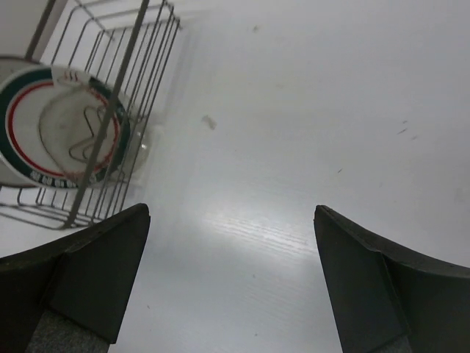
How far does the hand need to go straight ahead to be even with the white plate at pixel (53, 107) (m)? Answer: Roughly 0.251m.
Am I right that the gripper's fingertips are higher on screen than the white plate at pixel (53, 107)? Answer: No.
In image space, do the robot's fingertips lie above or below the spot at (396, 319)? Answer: Above.
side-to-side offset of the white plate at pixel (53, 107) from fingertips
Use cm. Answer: Left by 26.4cm.
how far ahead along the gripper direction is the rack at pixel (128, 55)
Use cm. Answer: Roughly 30.0cm.
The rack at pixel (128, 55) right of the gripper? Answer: No.
